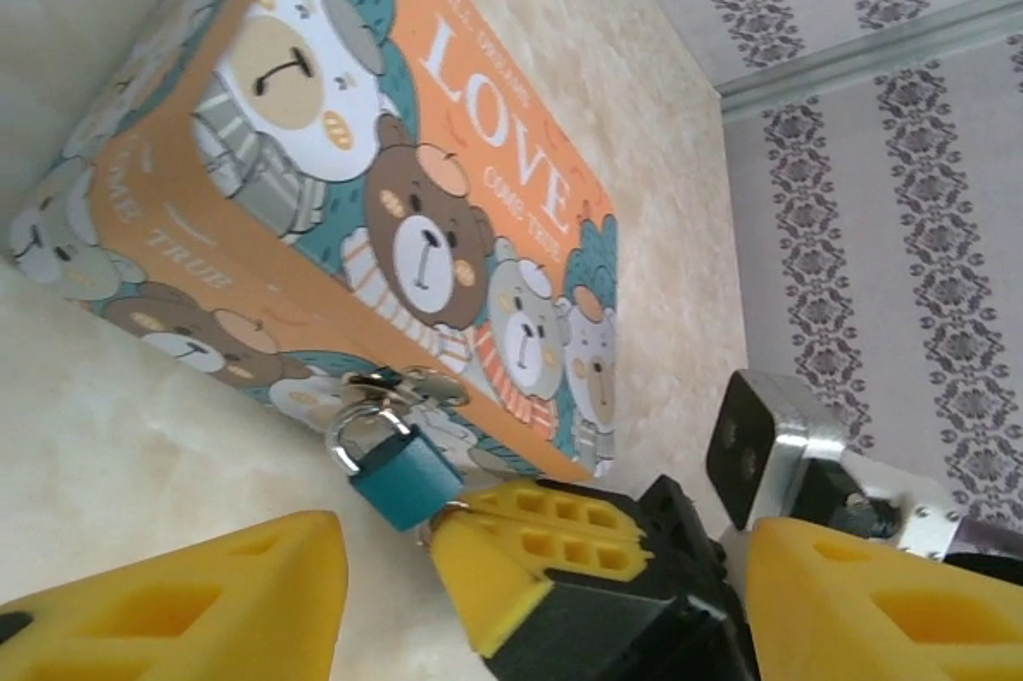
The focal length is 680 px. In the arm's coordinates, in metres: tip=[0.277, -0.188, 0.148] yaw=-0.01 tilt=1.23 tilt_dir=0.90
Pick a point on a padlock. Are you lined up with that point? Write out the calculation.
Padlock: pixel (413, 474)
Where the gripper would land if it went straight down: (39, 555)
Error right in the picture ≈ 0.064 m
Error up in the picture ≈ 0.023 m
Picture right, in the arm's axes = (cos(yaw), sin(yaw)) = (cos(-0.01), sin(-0.01)) = (1.000, -0.010)
Picture up, in the arm's axes = (-sin(yaw), cos(yaw)) = (0.010, 1.000)
Move = error right × picture right + error up × picture up = 0.064 × (1.000, -0.010) + 0.023 × (0.010, 1.000) = (0.064, 0.022) m
Target = tip + move = (0.277, -0.188) + (0.064, 0.022) = (0.341, -0.166) m
Length of the move = √(0.064² + 0.022²) = 0.068 m
Lined up (within 0.02 m)? 0.068 ≥ 0.02, so no
